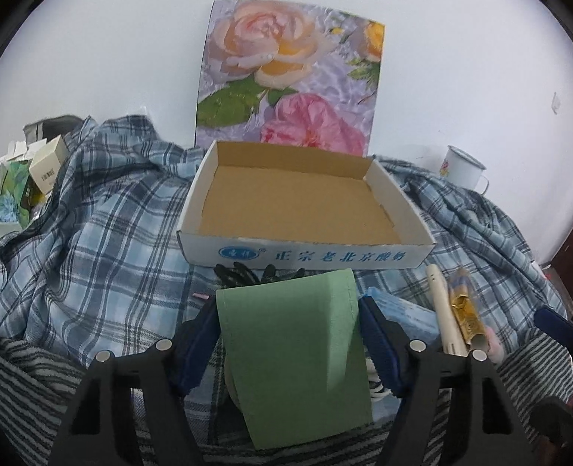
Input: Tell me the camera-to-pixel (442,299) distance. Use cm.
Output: ~13.3 cm
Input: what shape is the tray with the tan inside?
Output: Roughly rectangular
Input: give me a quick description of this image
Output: A dark gripper is over a pile of assorted items on plaid and striped fabric, with a green item in front, a white-sided tray with a tan base behind it, and a floral panel at the back.
